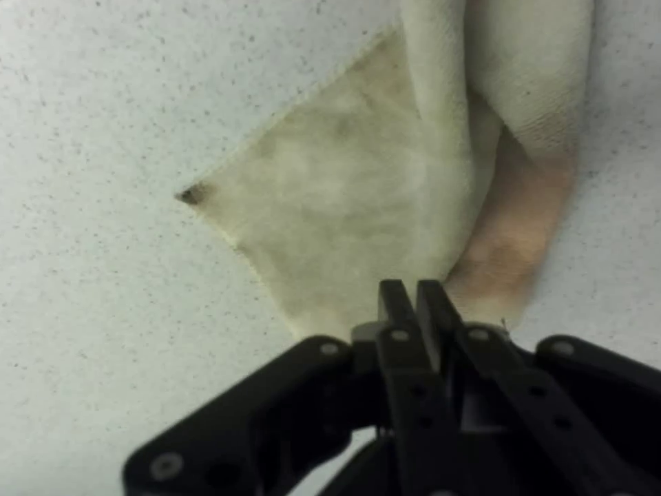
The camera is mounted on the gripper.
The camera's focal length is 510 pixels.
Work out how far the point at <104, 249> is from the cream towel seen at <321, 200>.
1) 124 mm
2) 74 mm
1) 124 mm
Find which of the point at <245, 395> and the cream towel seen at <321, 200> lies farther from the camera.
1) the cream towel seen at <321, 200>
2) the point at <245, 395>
1) the cream towel seen at <321, 200>
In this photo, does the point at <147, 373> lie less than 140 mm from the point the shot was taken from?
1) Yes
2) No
2) No
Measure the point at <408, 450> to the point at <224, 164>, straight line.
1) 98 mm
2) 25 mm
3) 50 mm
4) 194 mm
4) 194 mm
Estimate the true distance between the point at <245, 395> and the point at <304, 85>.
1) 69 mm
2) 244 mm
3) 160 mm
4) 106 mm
3) 160 mm
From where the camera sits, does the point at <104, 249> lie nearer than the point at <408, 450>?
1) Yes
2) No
2) No
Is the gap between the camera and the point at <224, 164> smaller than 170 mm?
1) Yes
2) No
2) No
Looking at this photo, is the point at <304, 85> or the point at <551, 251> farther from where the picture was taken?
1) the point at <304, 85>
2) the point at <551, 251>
2) the point at <551, 251>
